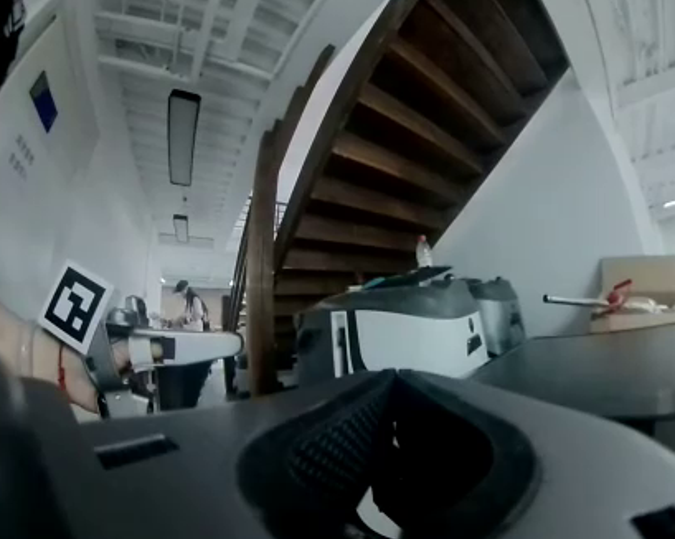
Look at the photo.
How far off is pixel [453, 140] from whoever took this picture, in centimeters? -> 139.1 cm.
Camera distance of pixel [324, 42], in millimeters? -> 1067 mm.
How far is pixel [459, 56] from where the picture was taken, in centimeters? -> 94.8 cm from the camera.
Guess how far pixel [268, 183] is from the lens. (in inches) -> Roughly 67.8 in from the viewpoint.
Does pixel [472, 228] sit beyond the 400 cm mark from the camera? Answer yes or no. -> no
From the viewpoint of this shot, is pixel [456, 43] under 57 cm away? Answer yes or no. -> no
